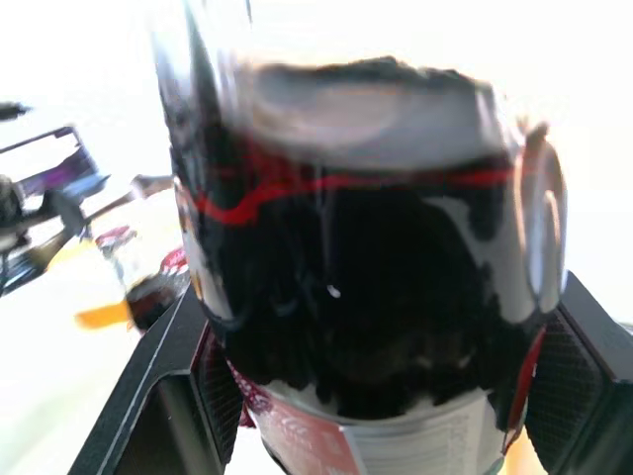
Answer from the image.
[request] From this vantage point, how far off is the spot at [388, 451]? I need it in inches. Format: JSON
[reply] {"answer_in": 2.2}
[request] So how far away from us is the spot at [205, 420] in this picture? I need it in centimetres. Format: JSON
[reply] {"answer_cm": 6.1}
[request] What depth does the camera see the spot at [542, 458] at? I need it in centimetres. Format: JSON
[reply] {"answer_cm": 6.3}
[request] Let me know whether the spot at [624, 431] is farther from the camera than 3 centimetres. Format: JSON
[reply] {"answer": true}
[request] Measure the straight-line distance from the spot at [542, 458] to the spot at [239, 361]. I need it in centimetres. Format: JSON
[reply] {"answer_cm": 5.2}
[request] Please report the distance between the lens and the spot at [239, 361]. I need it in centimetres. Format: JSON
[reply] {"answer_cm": 5.8}
